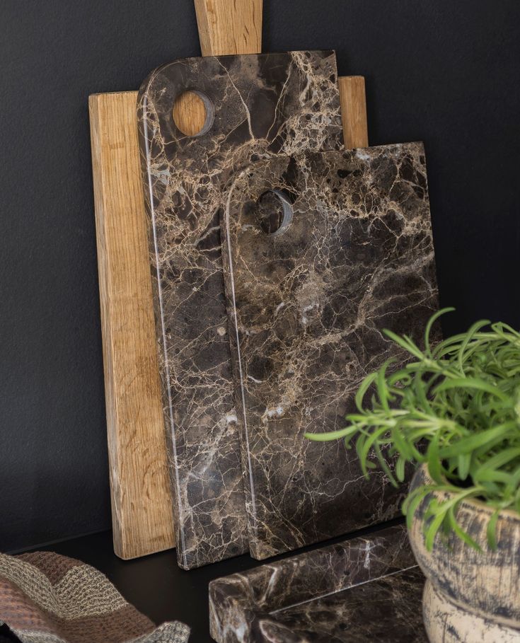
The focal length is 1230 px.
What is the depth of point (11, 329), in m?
0.912
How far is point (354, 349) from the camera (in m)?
0.946
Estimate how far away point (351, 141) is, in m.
0.999
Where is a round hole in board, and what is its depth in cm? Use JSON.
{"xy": [274, 212], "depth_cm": 91.2}
